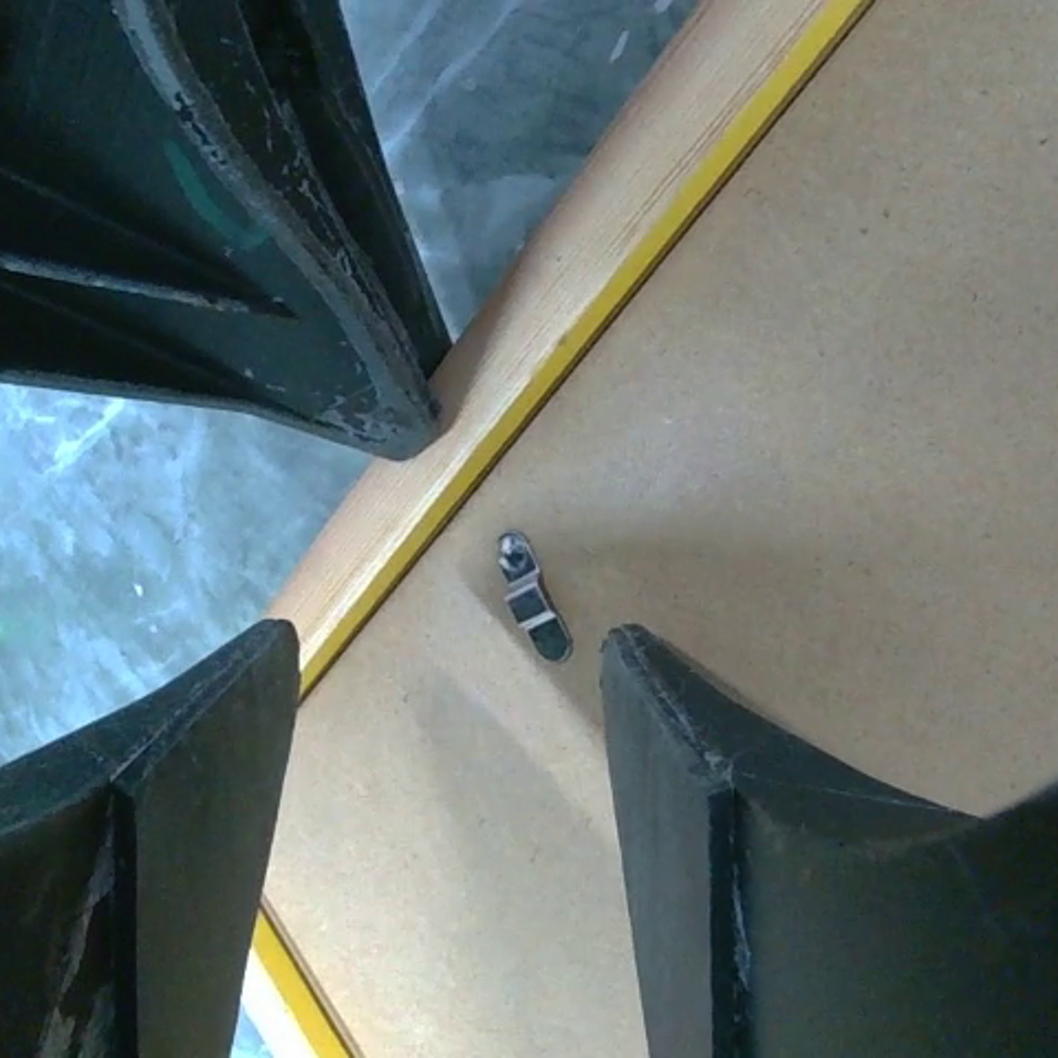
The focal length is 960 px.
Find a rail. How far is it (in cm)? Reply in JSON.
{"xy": [571, 287], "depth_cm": 14.1}
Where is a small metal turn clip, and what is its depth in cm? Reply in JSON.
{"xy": [532, 596], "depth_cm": 16.1}
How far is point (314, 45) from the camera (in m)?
0.118
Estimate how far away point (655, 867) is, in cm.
10.1
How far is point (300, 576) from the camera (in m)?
0.186
